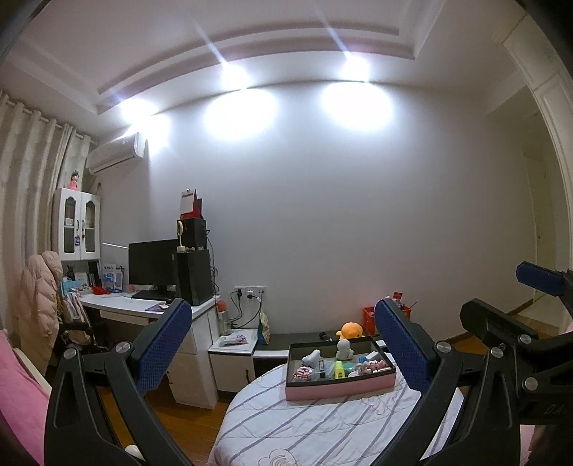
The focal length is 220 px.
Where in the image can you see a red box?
(369,315)

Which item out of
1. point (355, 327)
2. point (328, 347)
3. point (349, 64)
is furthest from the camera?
point (349, 64)

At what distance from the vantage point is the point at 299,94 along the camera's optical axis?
1706mm

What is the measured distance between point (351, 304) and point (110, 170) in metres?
2.78

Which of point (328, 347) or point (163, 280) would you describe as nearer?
point (328, 347)

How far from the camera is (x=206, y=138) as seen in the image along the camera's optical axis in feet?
5.73

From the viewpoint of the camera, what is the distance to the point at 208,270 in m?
1.55

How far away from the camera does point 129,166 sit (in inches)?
71.69

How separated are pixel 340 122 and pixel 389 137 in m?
0.45

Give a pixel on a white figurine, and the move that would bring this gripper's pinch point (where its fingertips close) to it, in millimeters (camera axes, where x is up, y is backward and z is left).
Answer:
(345,348), offset (-319, -477, -200)

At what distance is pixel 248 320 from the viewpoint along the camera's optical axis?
161.5 cm

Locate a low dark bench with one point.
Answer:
(297, 339)

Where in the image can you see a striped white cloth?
(322, 430)

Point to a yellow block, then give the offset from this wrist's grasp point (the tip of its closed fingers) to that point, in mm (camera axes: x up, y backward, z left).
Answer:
[338,369], offset (-322, -366, -154)

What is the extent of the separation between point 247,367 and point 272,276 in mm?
699

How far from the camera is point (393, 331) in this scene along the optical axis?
3.34 inches

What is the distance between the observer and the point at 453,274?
1.51 m

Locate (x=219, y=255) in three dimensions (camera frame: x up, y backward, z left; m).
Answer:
(-0.151, -1.672, 0.482)

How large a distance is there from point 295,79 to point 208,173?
1206mm

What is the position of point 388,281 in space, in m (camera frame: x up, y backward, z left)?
(-0.360, -1.564, -0.837)

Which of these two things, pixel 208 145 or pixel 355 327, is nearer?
pixel 355 327

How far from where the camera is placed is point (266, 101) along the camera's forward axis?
5.664 feet
